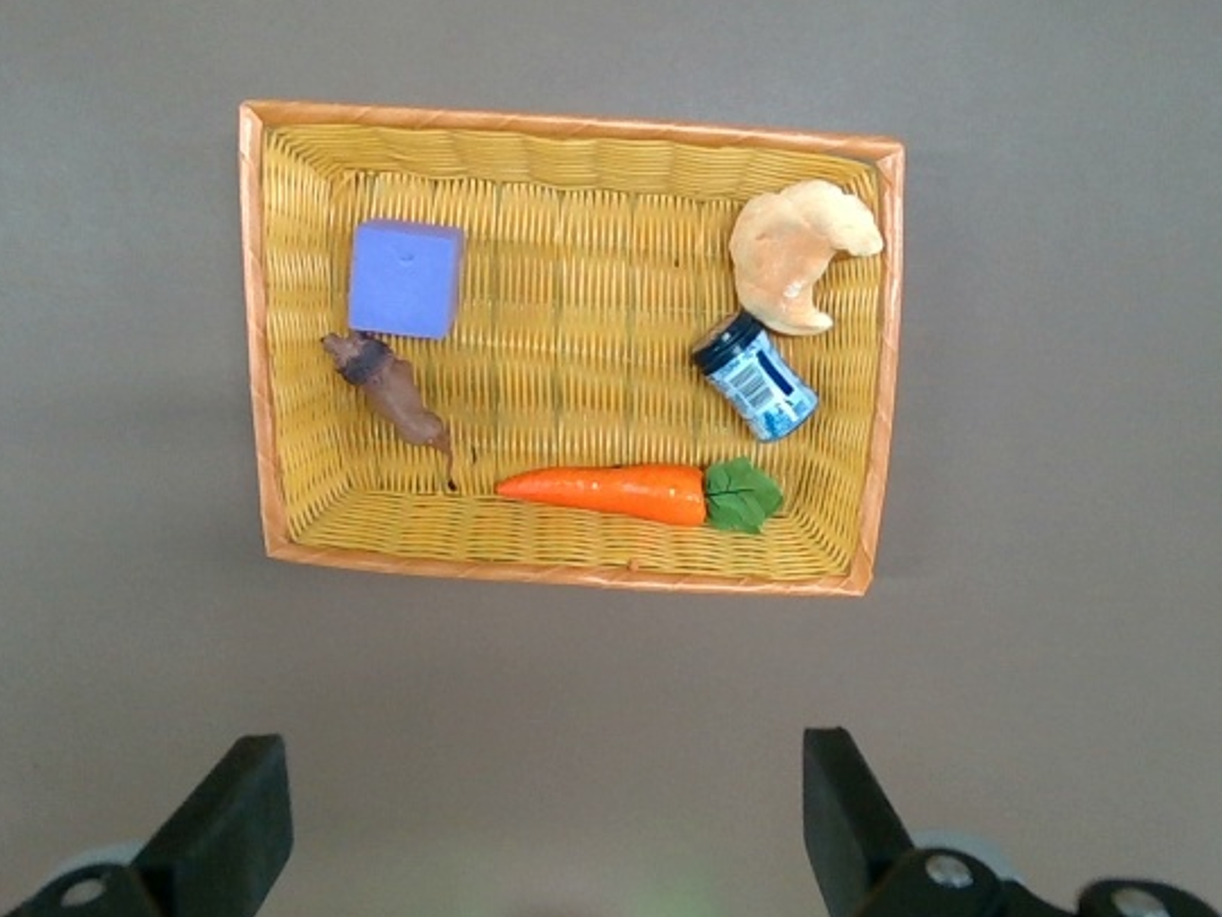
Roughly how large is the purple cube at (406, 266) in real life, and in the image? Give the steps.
Real size ≈ 6.6 cm
Opposite edges: (400, 332), (411, 222)
Size in pixels = √((411 − 400)² + (332 − 222)²) = 111 px
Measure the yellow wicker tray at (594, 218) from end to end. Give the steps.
Real size ≈ 39.1 cm
Opposite edges: (250, 332), (894, 369)
Size in pixels = √((894 − 250)² + (369 − 332)²) = 645 px
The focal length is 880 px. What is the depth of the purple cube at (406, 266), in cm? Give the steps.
Depth = focal length × real size ÷ size in pixels = 880 × 6.6 ÷ 111 = 52.3 cm
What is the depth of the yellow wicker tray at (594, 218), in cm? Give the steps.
Depth = focal length × real size ÷ size in pixels = 880 × 39.1 ÷ 645 = 53.3 cm
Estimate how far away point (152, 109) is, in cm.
56.8
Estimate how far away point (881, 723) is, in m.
0.641
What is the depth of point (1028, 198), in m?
0.570
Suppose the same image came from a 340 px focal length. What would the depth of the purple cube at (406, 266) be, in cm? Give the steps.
Depth = focal length × real size ÷ size in pixels = 340 × 6.6 ÷ 111 = 20.2 cm
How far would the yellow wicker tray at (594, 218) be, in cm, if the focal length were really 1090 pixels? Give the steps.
Depth = focal length × real size ÷ size in pixels = 1090 × 39.1 ÷ 645 = 66.1 cm
